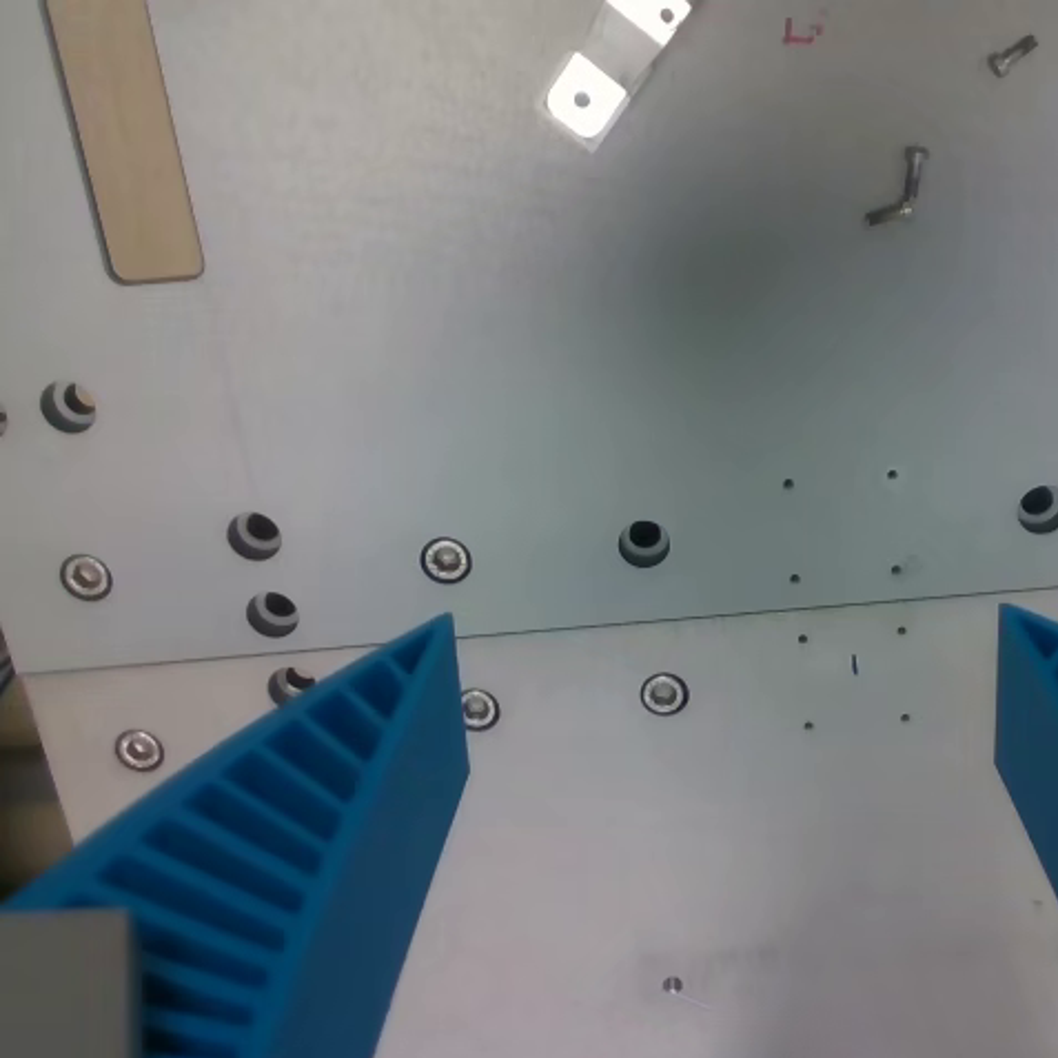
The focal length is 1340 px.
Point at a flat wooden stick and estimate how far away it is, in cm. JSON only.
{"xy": [125, 134], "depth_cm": 33.0}
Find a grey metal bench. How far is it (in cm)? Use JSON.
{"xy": [733, 336], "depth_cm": 35.4}
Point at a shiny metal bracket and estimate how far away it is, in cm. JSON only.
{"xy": [611, 67], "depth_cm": 32.6}
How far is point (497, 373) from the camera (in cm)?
35.7
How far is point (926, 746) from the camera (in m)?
0.409
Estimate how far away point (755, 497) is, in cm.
37.4
